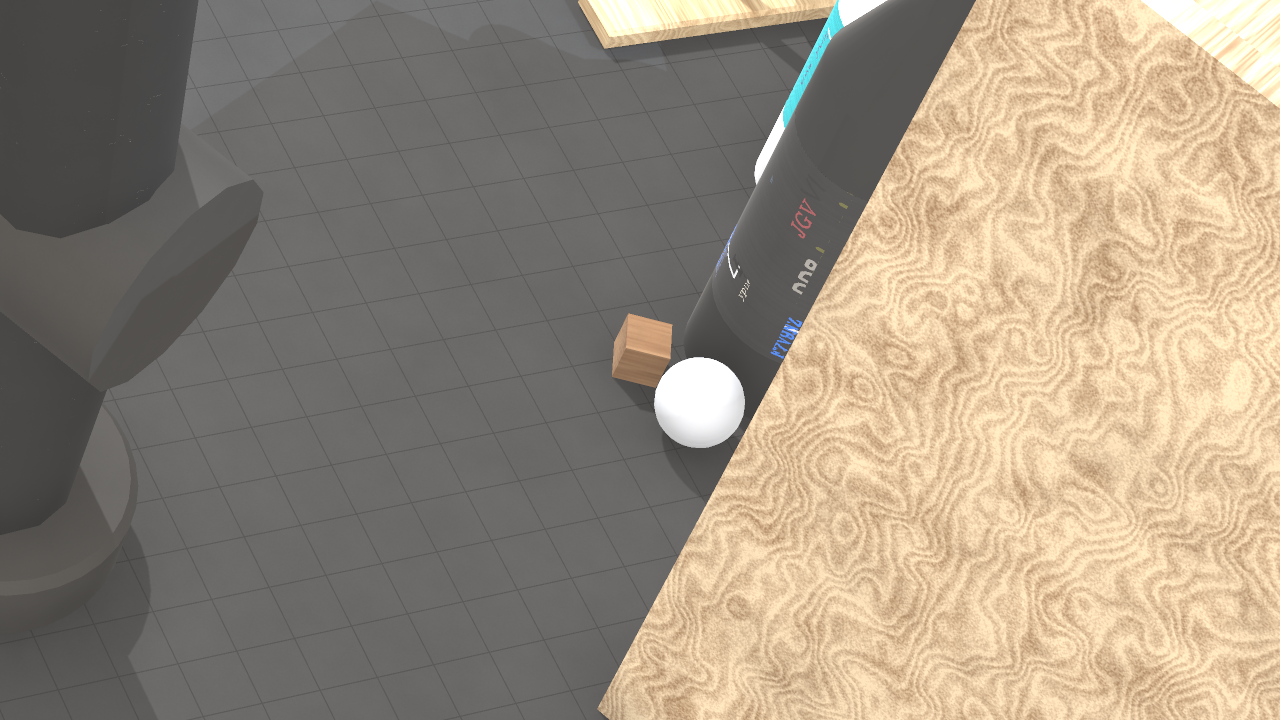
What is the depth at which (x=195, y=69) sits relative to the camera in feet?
6.685

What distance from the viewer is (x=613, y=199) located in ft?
6.788

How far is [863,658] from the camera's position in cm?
176.4

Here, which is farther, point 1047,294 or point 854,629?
point 854,629

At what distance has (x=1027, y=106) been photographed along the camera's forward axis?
1.574 meters

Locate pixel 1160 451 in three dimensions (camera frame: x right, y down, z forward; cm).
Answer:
(18.7, 3.3, 161.6)

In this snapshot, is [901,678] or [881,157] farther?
[881,157]

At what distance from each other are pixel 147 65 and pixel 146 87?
0.015 metres

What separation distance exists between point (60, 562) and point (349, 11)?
397mm

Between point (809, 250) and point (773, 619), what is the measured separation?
210mm

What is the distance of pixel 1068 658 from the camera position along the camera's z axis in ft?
5.563

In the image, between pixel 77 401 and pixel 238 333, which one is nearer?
pixel 77 401

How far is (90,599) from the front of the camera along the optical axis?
1830 mm

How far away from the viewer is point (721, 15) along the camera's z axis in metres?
2.153

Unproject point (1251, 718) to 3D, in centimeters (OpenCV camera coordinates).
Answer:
(22.4, 13.2, 165.4)

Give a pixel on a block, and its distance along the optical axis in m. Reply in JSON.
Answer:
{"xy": [642, 350], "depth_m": 1.986}

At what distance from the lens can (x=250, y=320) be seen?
195.3cm

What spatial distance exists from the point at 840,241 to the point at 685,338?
0.422 feet
